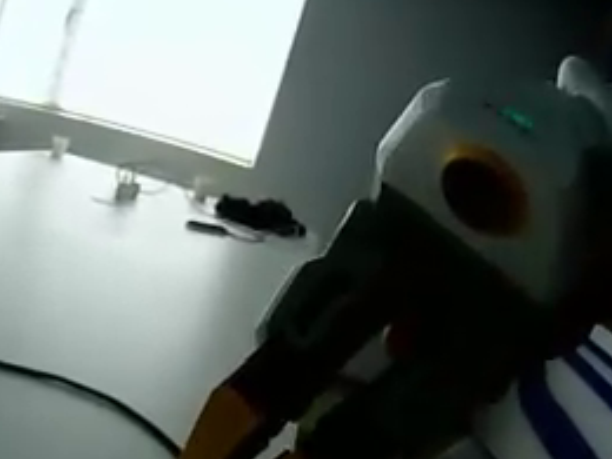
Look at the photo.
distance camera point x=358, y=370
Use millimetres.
160

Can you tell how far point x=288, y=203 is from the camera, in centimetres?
243

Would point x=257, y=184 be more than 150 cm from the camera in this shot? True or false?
true

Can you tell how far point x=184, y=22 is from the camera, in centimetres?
245

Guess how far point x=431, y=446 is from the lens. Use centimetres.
14

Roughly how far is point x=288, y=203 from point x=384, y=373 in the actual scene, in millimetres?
2283

